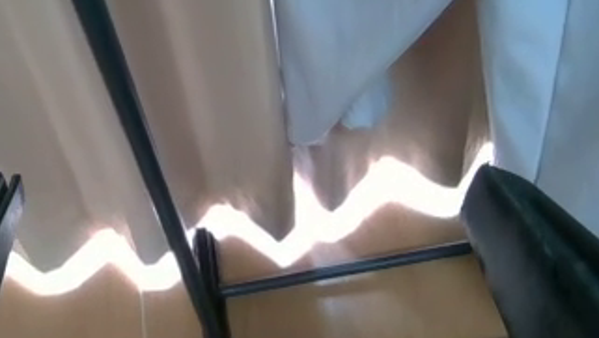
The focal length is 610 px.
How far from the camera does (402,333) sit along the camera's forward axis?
0.840 meters

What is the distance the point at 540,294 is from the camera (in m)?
0.177

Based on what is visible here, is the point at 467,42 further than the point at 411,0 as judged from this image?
Yes

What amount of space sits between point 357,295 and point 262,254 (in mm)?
153

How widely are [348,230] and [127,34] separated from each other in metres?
0.460

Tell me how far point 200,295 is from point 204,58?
0.905 feet

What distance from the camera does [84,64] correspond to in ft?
2.113

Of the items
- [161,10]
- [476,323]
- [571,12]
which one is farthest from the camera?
[476,323]

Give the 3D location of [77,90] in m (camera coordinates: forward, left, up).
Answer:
(0.664, 0.252, 0.090)

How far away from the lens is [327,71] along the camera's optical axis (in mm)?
595

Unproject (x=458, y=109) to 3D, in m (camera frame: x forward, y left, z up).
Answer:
(0.829, -0.196, 0.074)

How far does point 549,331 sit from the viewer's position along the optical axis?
0.170m

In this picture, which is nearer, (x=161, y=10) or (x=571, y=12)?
(x=571, y=12)

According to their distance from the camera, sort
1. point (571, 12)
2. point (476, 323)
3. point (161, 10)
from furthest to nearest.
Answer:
point (476, 323), point (161, 10), point (571, 12)

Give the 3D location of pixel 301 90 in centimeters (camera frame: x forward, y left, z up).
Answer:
(66.5, 0.2, 8.3)

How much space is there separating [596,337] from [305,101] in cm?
54.3

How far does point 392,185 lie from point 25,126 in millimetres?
526

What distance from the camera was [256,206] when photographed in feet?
2.986

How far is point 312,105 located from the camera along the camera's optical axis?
66.3 cm

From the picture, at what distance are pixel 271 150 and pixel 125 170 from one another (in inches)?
7.73

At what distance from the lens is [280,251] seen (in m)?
0.923

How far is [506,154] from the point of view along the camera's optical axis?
1.782ft
